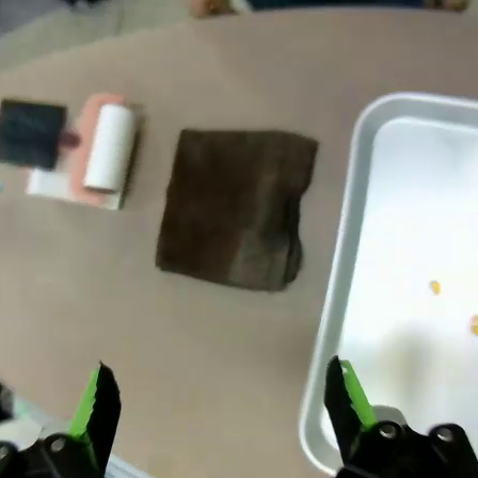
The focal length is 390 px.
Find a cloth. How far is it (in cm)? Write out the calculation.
Pixel: (238, 206)
Edges: (224, 285), (246, 131)
Apparent span = √((246 − 224)² + (285 − 131)²) = 156 px
Real span ≈ 16.4 cm
Depth = focal length × real span / apparent span = 390 × 16.4 / 156 = 41.0 cm
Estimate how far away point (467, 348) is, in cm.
28.2
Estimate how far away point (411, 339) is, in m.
0.309
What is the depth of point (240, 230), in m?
0.387
